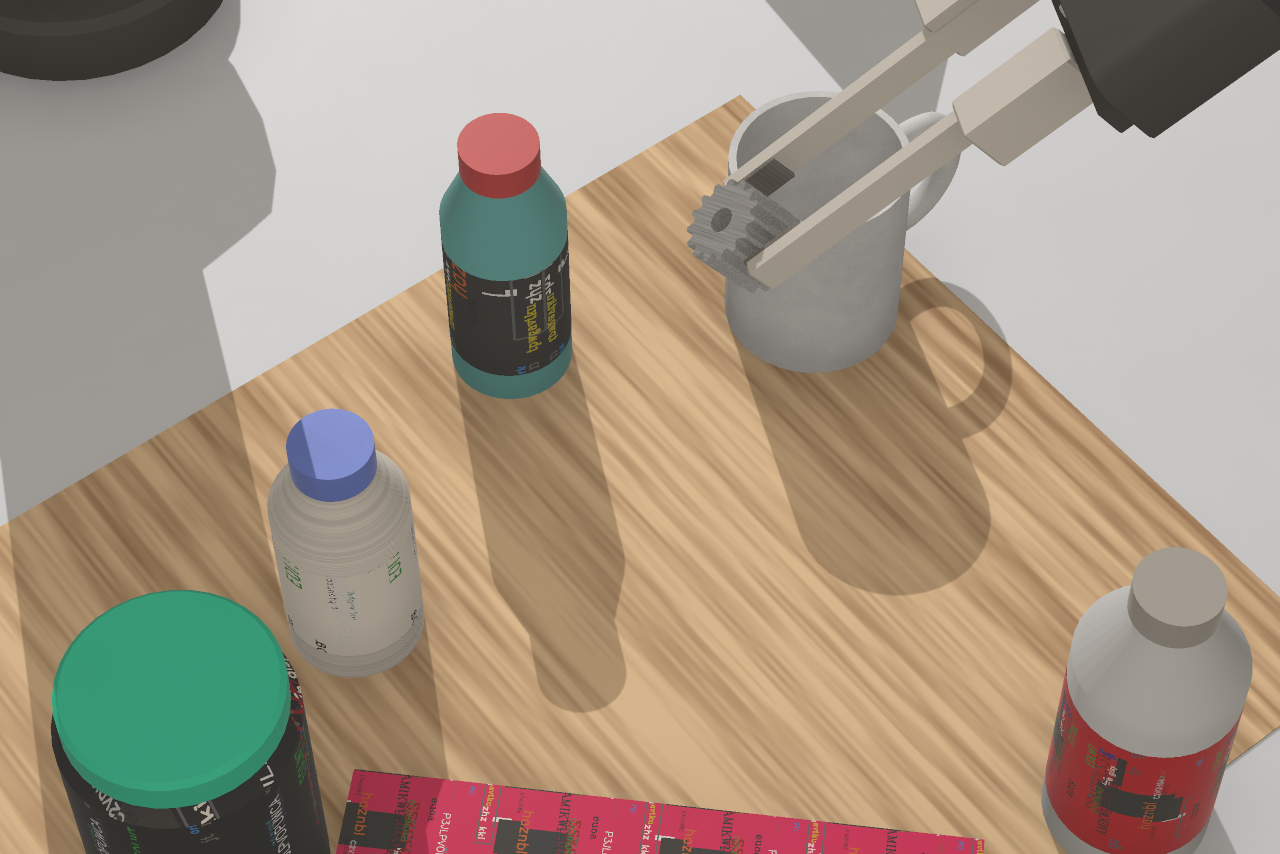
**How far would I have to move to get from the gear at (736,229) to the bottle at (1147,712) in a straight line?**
20.8 centimeters

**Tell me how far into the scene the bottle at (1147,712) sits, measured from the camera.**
96.5 centimeters

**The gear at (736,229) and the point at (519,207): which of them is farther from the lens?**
the point at (519,207)

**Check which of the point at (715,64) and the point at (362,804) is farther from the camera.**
the point at (715,64)

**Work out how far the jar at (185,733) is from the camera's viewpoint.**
93.7 centimeters

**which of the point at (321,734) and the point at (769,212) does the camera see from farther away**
the point at (321,734)

